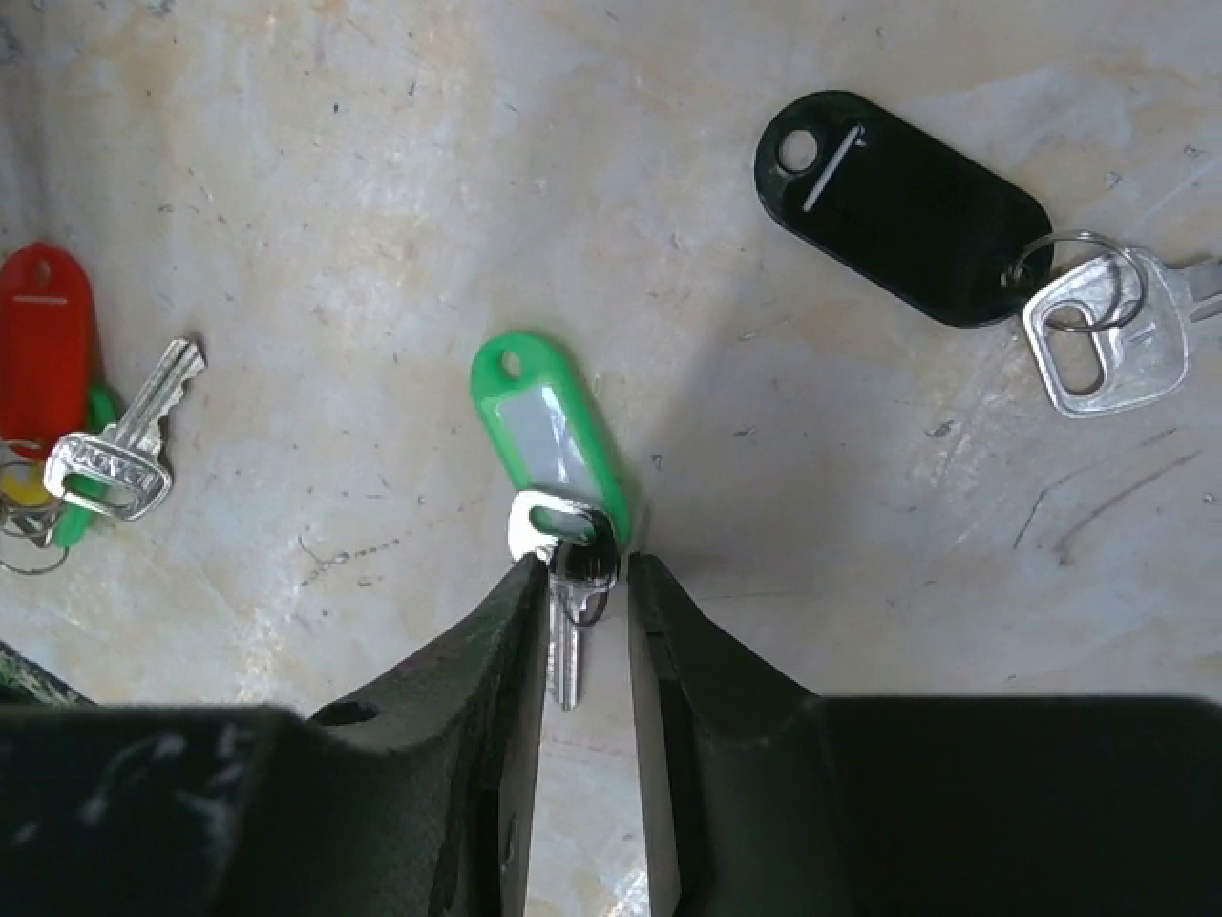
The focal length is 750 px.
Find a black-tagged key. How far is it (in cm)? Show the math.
Pixel: (881, 195)
Edge pixels: (766, 129), (1035, 288)
Span in the image = √((1035 - 766)² + (288 - 129)²) = 312 px
Physical span ≈ 4.9 cm
Distance = focal length × physical span / span in the image = 750 × 4.9 / 312 = 11.8 cm
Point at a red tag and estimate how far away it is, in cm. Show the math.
Pixel: (44, 285)
Edge pixels: (46, 245), (46, 453)
Span in the image = 453 - 245 = 208 px
Physical span ≈ 4.7 cm
Distance = focal length × physical span / span in the image = 750 × 4.7 / 208 = 16.9 cm
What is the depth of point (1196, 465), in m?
0.118
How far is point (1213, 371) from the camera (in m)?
0.113
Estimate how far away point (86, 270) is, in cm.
16.9
